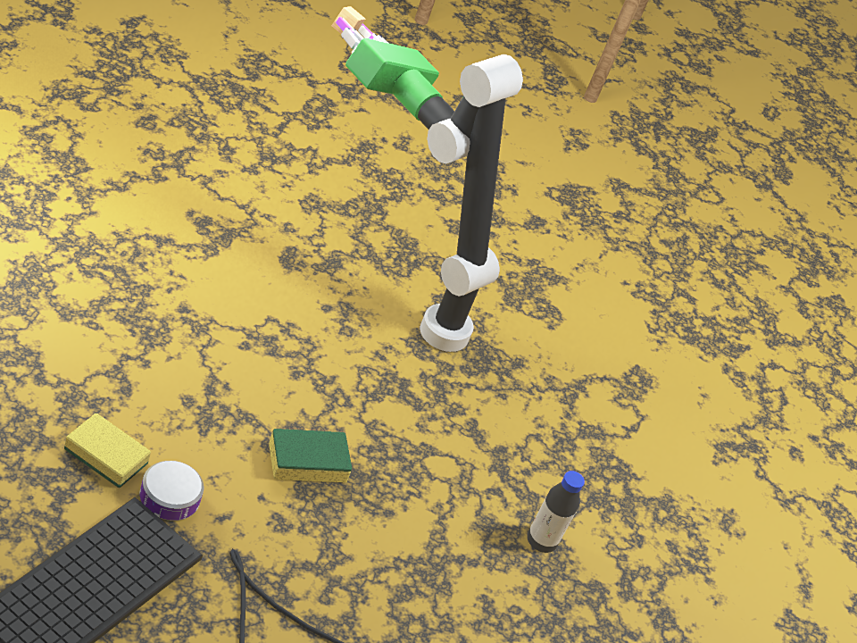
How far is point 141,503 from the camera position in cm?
225.6

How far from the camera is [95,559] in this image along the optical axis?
2165 millimetres

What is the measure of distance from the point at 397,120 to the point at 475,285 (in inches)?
24.31

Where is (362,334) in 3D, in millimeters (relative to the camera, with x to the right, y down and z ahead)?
(-106, 21, 2639)

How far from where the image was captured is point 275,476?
7.763 feet

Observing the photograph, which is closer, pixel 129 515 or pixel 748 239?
pixel 129 515

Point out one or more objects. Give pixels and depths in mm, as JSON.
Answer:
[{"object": "sponge", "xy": [310, 455], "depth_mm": 2379}, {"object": "can", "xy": [171, 490], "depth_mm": 2259}]

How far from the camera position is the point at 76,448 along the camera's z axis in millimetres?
2285

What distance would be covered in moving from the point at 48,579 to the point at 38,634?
0.290 feet

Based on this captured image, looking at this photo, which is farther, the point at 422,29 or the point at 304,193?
the point at 422,29

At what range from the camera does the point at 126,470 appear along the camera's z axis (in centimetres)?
227.2

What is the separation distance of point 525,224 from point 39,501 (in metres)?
1.102

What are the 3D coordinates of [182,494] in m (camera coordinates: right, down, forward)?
(-0.339, 0.238, 2.260)

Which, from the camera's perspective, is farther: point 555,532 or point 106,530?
point 555,532

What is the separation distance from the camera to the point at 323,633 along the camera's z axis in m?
2.197

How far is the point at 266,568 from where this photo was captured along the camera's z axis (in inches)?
88.77

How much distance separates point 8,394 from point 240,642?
0.513 meters

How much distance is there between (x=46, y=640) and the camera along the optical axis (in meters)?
2.057
